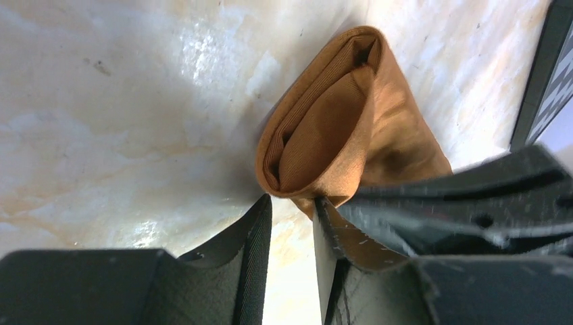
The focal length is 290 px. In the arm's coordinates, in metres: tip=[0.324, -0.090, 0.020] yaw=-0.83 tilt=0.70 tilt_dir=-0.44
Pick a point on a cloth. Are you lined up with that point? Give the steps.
Cloth: pixel (346, 138)
Spot straight below the gripper: (280, 191)
Gap right in the image: about 0.023 m
Gap up in the image: about 0.035 m
Image right, in the arm's axes = (cos(yaw), sin(yaw)) = (cos(-0.83), sin(-0.83)) = (0.675, -0.738)
Image up, in the arm's axes = (-sin(yaw), cos(yaw)) = (0.738, 0.675)
Move = gap right * image right + gap up * image up = 0.023 * (0.675, -0.738) + 0.035 * (0.738, 0.675) = (0.041, 0.007) m
New position = tip + move = (0.324, -0.090) + (0.041, 0.007) = (0.365, -0.083) m
Distance to move = sqrt(0.041^2 + 0.007^2) = 0.042 m
Lined up (within 0.02 m)? 0.042 >= 0.02, so no
